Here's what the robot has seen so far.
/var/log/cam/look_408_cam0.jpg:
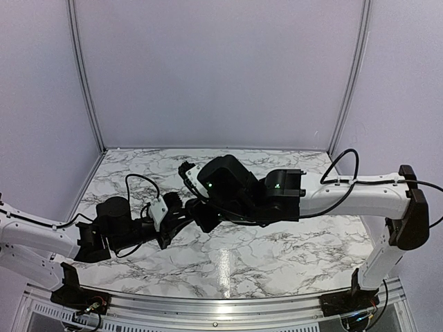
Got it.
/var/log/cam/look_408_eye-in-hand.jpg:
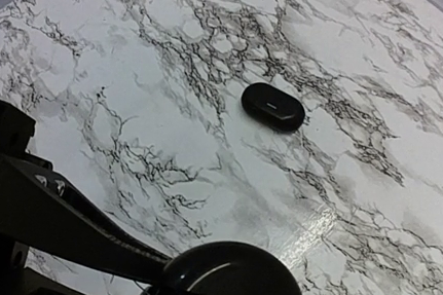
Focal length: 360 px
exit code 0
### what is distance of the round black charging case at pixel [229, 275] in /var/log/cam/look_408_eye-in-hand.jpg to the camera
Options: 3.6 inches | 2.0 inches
3.6 inches

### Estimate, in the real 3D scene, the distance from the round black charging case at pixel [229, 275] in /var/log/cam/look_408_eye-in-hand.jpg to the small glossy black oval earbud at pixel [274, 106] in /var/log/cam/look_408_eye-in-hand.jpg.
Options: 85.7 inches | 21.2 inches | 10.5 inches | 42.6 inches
10.5 inches

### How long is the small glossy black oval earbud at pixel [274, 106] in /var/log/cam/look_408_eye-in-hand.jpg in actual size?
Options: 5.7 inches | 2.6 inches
2.6 inches

